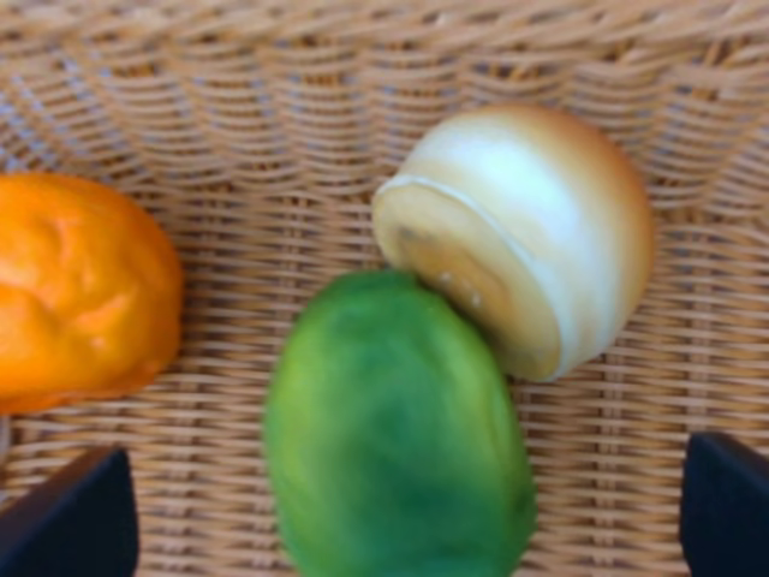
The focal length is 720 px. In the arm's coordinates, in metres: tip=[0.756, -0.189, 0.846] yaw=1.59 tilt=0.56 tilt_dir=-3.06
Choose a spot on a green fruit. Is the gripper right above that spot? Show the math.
Green fruit: at (397, 445)
Spot straight below the gripper: (411, 464)
Offset right in the picture ≈ -0.003 m
Offset up in the picture ≈ 0.004 m
Picture right, in the arm's axes = (cos(yaw), sin(yaw)) = (cos(1.59), sin(1.59)) = (-0.019, 1.000)
Picture up, in the arm's axes = (-sin(yaw), cos(yaw)) = (-1.000, -0.019)
Move = offset right · picture right + offset up · picture up = -0.003 · (-0.019, 1.000) + 0.004 · (-1.000, -0.019) = (-0.004, -0.003) m
Goal = tip + move = (0.756, -0.189) + (-0.004, -0.003) = (0.752, -0.192) m
Length of the move = √((-0.004)² + (-0.003)²) = 0.005 m
Lined up (within 0.02 m)? 0.005 < 0.02, so yes
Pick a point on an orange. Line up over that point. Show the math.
Orange: at (78, 289)
Spot straight below the gripper: (411, 464)
Offset right in the picture ≈ -0.074 m
Offset up in the picture ≈ 0.039 m
Picture right, in the arm's axes = (cos(yaw), sin(yaw)) = (cos(1.59), sin(1.59)) = (-0.019, 1.000)
Picture up, in the arm's axes = (-sin(yaw), cos(yaw)) = (-1.000, -0.019)
Move = offset right · picture right + offset up · picture up = -0.074 · (-0.019, 1.000) + 0.039 · (-1.000, -0.019) = (-0.038, -0.075) m
Goal = tip + move = (0.756, -0.189) + (-0.038, -0.075) = (0.718, -0.264) m
Length of the move = √((-0.038)² + (-0.075)²) = 0.084 m
Lined up before moving (within 0.02 m)? 0.084 ≥ 0.02, so no
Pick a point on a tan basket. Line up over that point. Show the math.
Tan basket: at (240, 71)
Spot straight below the gripper: (411, 464)
Offset right in the picture ≈ -0.043 m
Offset up in the picture ≈ 0.100 m
Picture right, in the arm's axes = (cos(yaw), sin(yaw)) = (cos(1.59), sin(1.59)) = (-0.019, 1.000)
Picture up, in the arm's axes = (-sin(yaw), cos(yaw)) = (-1.000, -0.019)
Move = offset right · picture right + offset up · picture up = -0.043 · (-0.019, 1.000) + 0.100 · (-1.000, -0.019) = (-0.099, -0.045) m
Goal = tip + move = (0.756, -0.189) + (-0.099, -0.045) = (0.657, -0.234) m
Length of the move = √((-0.099)² + (-0.045)²) = 0.109 m
Lined up before moving (within 0.02 m)? 0.109 ≥ 0.02, so no
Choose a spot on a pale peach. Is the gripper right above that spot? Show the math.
Pale peach: at (529, 230)
Spot straight below the gripper: (411, 464)
Offset right in the picture ≈ 0.027 m
Offset up in the picture ≈ 0.050 m
Picture right, in the arm's axes = (cos(yaw), sin(yaw)) = (cos(1.59), sin(1.59)) = (-0.019, 1.000)
Picture up, in the arm's axes = (-sin(yaw), cos(yaw)) = (-1.000, -0.019)
Move = offset right · picture right + offset up · picture up = 0.027 · (-0.019, 1.000) + 0.050 · (-1.000, -0.019) = (-0.051, 0.026) m
Goal = tip + move = (0.756, -0.189) + (-0.051, 0.026) = (0.705, -0.163) m
Length of the move = √((-0.051)² + 0.026²) = 0.057 m
Lined up (within 0.02 m)? 0.057 ≥ 0.02, so no
